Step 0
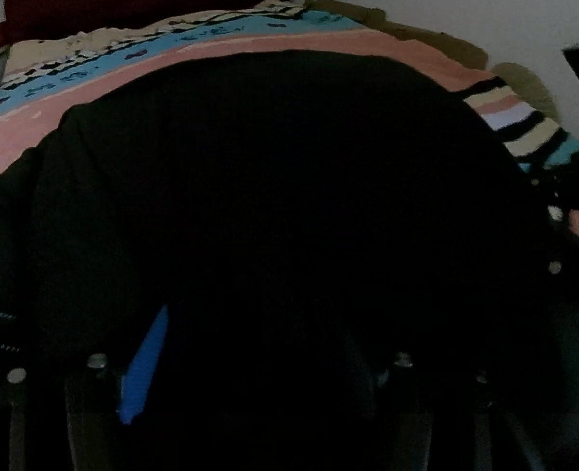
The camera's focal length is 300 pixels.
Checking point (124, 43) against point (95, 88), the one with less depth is point (95, 88).
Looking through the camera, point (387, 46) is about 78cm away.
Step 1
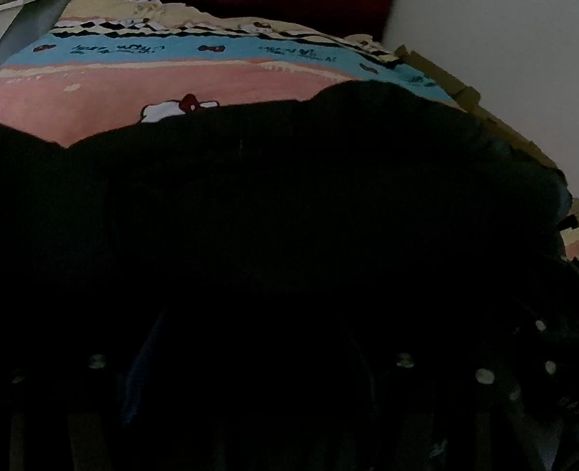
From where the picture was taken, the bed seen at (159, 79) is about 44cm away.
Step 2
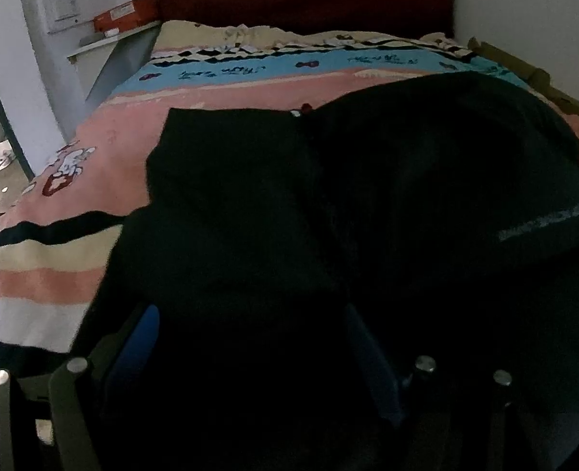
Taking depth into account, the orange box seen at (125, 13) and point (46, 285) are 122cm apart.
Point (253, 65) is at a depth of 78cm.
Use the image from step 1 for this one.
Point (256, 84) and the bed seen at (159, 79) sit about 19cm from each other.
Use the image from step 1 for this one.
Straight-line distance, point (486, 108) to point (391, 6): 80cm.
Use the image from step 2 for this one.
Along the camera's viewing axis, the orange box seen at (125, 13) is 82cm out.
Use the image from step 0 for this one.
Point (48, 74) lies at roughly 63cm from the camera.
